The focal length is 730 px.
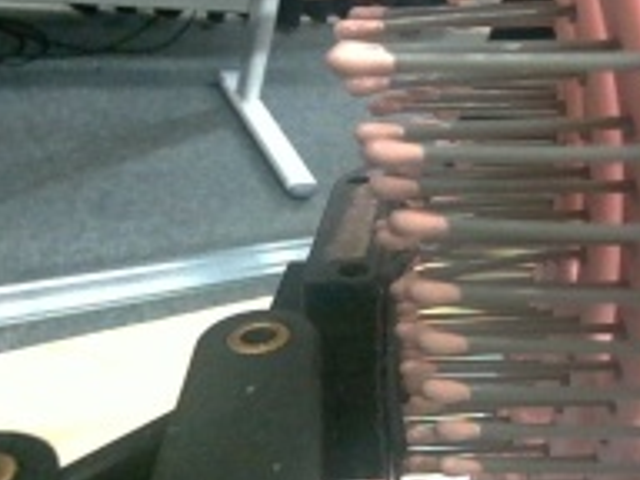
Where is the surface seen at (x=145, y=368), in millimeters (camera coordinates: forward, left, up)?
(400, 89, -66)

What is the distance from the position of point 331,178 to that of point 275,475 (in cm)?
164.3

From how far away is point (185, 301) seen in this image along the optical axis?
130.8cm

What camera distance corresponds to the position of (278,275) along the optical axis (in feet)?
4.624

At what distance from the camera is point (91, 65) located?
183.5cm

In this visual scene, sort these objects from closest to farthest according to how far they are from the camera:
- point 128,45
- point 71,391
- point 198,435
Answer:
point 198,435, point 71,391, point 128,45

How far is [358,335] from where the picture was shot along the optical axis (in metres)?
0.085

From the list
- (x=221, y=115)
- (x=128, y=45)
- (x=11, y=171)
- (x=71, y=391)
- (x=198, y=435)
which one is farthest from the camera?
(x=128, y=45)

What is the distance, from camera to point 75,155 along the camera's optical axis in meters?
1.549

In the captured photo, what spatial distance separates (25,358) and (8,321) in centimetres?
87.3

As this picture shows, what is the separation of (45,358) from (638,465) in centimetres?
36.9

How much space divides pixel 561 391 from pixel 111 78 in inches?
72.91

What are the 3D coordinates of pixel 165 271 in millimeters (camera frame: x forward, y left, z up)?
(1348, 268, -54)

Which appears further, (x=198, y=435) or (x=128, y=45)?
(x=128, y=45)

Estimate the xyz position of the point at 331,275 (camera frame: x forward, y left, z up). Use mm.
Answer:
(86, -2, -4)

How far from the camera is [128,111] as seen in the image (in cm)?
171.0

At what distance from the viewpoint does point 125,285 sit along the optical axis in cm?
130.3

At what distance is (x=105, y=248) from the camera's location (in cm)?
136.2

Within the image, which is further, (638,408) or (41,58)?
(41,58)

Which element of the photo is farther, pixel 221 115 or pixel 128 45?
pixel 128 45

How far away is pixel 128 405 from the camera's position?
1.242 feet

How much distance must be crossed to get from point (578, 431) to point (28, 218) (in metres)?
1.417

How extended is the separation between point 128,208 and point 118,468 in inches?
56.27
